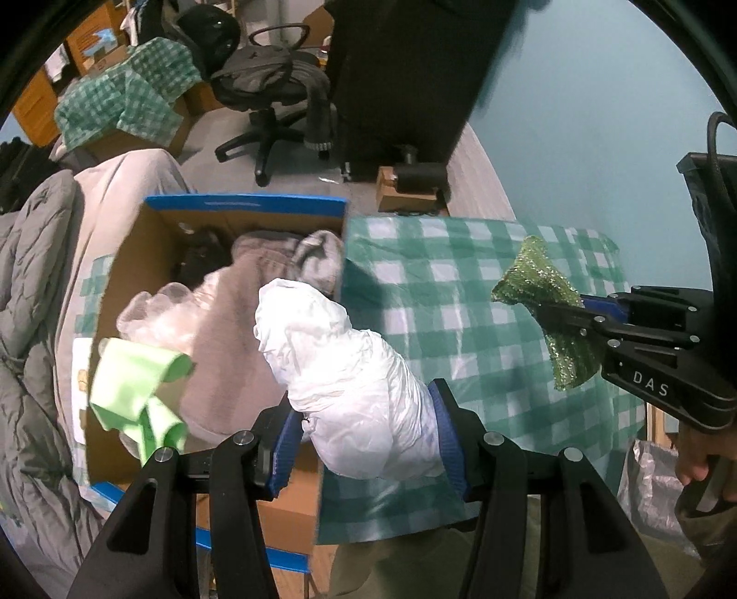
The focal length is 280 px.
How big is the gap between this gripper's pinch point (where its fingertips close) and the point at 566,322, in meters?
0.12

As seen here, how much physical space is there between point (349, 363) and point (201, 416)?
0.13 meters

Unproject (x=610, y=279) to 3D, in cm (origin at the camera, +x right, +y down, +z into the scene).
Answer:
(44.4, -5.6, 37.4)

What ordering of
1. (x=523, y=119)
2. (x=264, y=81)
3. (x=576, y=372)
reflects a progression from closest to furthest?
(x=576, y=372), (x=523, y=119), (x=264, y=81)

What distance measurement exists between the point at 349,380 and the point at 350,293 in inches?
9.15

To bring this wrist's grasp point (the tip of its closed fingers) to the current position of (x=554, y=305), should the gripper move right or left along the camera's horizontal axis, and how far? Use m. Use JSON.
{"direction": "right", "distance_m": 0.114}

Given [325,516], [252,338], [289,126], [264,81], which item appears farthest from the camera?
[289,126]

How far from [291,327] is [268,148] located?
134.9 centimetres

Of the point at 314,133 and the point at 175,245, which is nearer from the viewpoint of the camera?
the point at 175,245

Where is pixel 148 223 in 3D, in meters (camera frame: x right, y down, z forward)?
(-0.234, -0.092, 0.225)

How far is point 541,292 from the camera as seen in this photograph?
148 millimetres

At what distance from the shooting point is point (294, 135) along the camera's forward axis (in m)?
1.15

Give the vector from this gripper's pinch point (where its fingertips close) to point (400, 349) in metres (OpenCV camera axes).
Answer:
(0.037, 0.007, 0.174)

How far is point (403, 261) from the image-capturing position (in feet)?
1.10

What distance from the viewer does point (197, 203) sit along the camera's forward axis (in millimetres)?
225

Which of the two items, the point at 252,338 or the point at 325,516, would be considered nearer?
the point at 252,338

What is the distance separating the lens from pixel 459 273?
33.9 centimetres

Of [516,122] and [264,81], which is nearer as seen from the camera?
[516,122]

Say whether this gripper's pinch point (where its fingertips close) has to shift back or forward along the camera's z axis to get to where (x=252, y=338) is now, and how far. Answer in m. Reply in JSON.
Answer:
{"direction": "forward", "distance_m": 0.071}

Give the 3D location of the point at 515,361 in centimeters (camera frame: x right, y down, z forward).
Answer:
(18.2, 6.3, 31.2)

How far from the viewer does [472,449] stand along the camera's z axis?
0.07 metres

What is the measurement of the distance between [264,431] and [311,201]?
0.643ft

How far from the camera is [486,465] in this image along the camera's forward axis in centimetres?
6.8

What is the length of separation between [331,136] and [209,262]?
1.05m

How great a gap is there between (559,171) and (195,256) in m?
0.76

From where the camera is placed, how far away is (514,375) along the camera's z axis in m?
0.31

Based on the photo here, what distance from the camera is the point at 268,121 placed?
1066 millimetres
